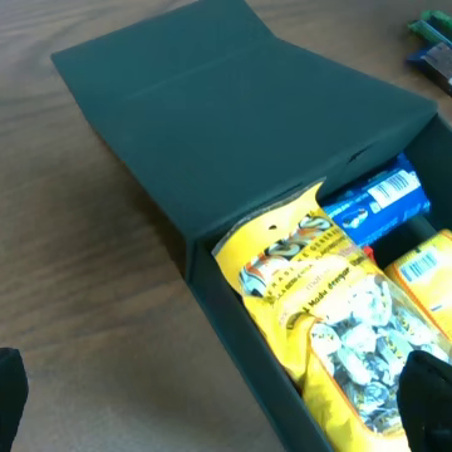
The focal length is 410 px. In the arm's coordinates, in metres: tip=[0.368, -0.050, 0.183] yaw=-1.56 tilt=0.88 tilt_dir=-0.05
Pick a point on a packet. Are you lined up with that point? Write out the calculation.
Packet: pixel (327, 306)
Going straight down, the gripper lands at: (182, 395)
Offset right in the image ≈ 0.077 m
Offset up in the image ≈ 0.045 m
Image right, in the arm's axes = (cos(yaw), sin(yaw)) = (cos(-1.56), sin(-1.56)) = (0.011, -1.000)
Image up, in the arm's axes = (-sin(yaw), cos(yaw)) = (1.000, 0.011)
Move = offset right × image right + offset up × image up = 0.077 × (0.011, -1.000) + 0.045 × (1.000, 0.011) = (0.046, -0.077) m
New position = tip + move = (0.368, -0.050) + (0.046, -0.077) = (0.414, -0.127) m
Distance to move = √(0.046² + (-0.077)²) = 0.090 m
Lined up (within 0.02 m)? 0.090 ≥ 0.02, so no
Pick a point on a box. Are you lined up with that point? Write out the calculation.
Box: pixel (235, 118)
Going straight down, the gripper lands at: (182, 395)
Offset right in the image ≈ 0.030 m
Offset up in the image ≈ 0.187 m
Image right, in the arm's axes = (cos(yaw), sin(yaw)) = (cos(-1.56), sin(-1.56)) = (0.011, -1.000)
Image up, in the arm's axes = (-sin(yaw), cos(yaw)) = (1.000, 0.011)
Move = offset right × image right + offset up × image up = 0.030 × (0.011, -1.000) + 0.187 × (1.000, 0.011) = (0.187, -0.028) m
New position = tip + move = (0.368, -0.050) + (0.187, -0.028) = (0.555, -0.078) m
Distance to move = √(0.187² + (-0.028)²) = 0.189 m
Lined up (within 0.02 m)? 0.189 ≥ 0.02, so no
